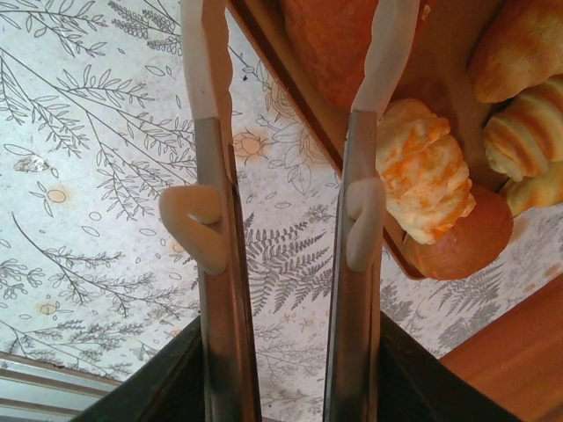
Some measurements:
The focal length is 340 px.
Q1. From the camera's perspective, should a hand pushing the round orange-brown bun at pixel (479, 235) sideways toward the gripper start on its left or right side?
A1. Right

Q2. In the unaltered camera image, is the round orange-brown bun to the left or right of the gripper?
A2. Right

